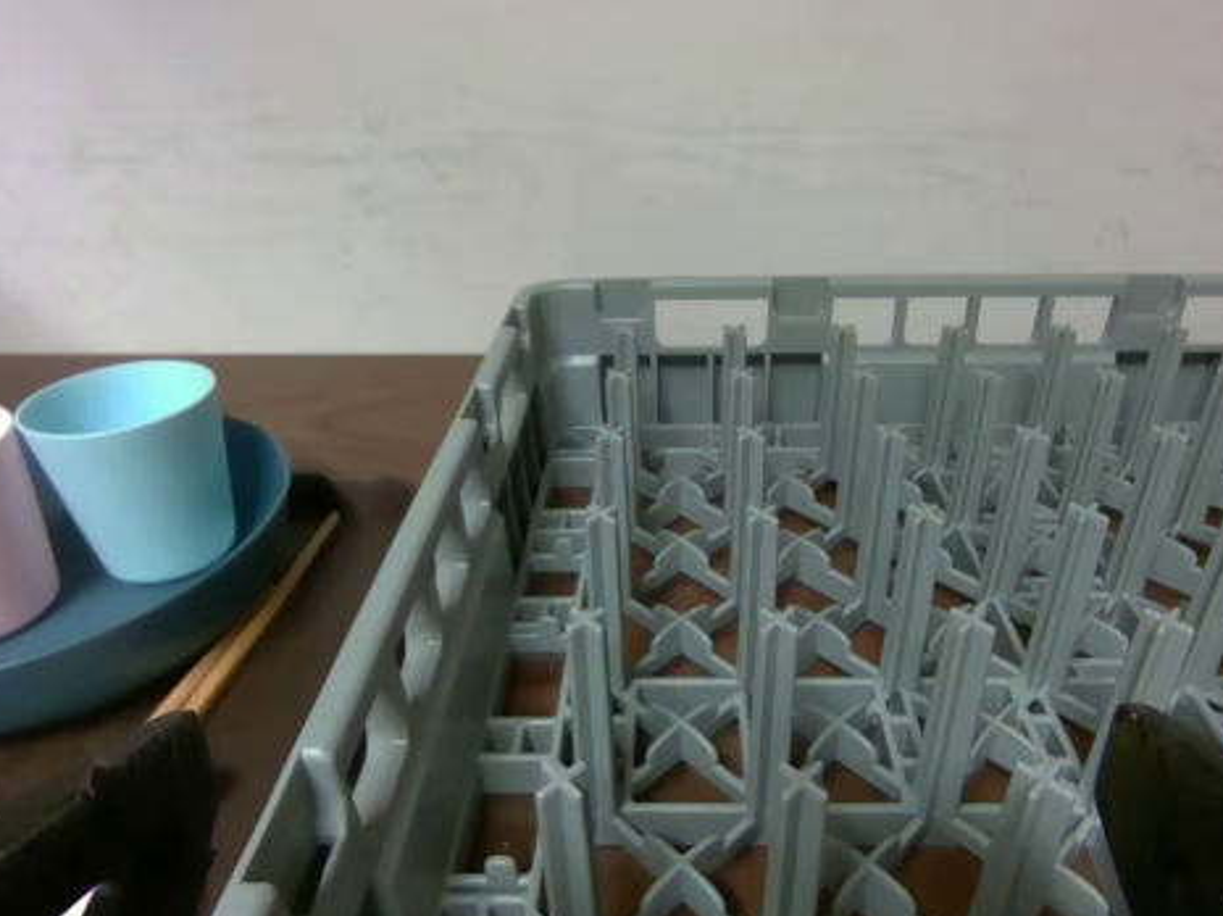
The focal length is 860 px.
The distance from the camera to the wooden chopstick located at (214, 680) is 0.33 metres.
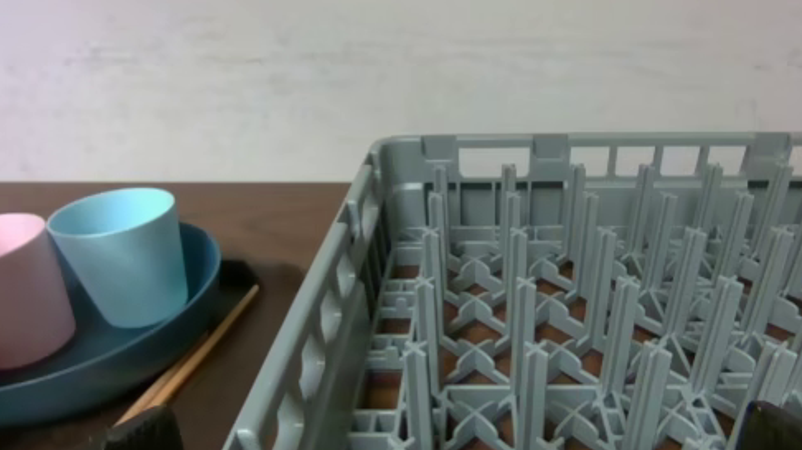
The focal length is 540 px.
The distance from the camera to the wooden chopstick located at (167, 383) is 0.33 metres.
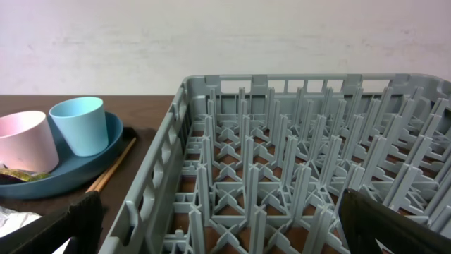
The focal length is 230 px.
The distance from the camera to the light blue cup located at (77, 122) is 0.34 metres.
